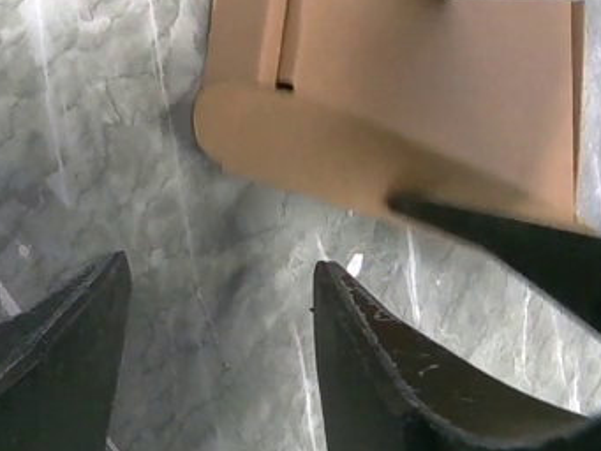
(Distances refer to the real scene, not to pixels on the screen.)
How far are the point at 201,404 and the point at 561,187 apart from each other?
130mm

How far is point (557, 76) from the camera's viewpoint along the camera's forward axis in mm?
224

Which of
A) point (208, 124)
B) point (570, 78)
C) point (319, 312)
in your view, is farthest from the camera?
point (570, 78)

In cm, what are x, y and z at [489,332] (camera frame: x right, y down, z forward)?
(6.4, 3.6, 24.4)

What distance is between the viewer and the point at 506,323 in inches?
9.90

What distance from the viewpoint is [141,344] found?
15.6 centimetres

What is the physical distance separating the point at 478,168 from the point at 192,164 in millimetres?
78

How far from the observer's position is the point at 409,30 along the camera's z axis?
17.4cm

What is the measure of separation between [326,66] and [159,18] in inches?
1.69

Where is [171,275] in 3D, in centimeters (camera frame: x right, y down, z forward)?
(-3.0, 1.2, 16.2)

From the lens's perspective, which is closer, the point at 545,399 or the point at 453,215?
the point at 453,215

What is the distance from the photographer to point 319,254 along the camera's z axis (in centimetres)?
19.3

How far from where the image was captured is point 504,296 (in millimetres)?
252

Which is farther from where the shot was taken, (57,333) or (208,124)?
(208,124)

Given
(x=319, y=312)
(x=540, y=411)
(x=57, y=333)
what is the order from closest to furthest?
(x=540, y=411), (x=57, y=333), (x=319, y=312)

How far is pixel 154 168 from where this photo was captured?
0.523 ft

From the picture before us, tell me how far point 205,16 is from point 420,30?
55 mm

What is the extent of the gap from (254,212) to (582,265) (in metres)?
0.081

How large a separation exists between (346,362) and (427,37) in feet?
0.348

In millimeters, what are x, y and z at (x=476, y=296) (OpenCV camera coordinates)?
(59, 24, 240)

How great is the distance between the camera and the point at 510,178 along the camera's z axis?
201 mm

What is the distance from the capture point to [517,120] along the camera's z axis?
0.206 m

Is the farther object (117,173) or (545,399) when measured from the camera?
(545,399)
